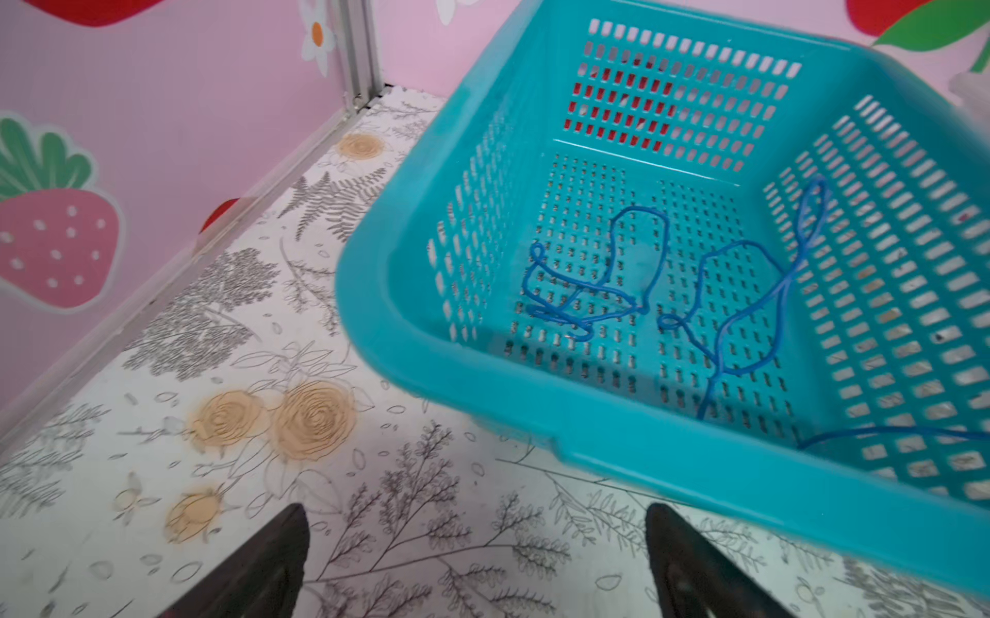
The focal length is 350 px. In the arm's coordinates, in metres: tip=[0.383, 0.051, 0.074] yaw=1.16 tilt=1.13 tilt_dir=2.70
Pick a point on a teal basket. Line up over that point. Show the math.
Teal basket: at (616, 104)
Spot straight below the gripper: (466, 556)
Error right in the image ~ 0.126 m
Error up in the image ~ 0.314 m
Image right, in the arm's axes = (cos(yaw), sin(yaw)) = (cos(1.16), sin(1.16)) = (0.399, 0.917)
Image up, in the arm's axes = (-sin(yaw), cos(yaw)) = (-0.917, 0.399)
Move = error right * image right + error up * image up = 0.126 * (0.399, 0.917) + 0.314 * (-0.917, 0.399) = (-0.238, 0.241) m
New position = tip + move = (0.383, 0.051) + (-0.238, 0.241) = (0.145, 0.292) m
Distance to move = sqrt((-0.238)**2 + 0.241**2) = 0.339 m
Already lined up (within 0.02 m)? 0.339 >= 0.02, so no
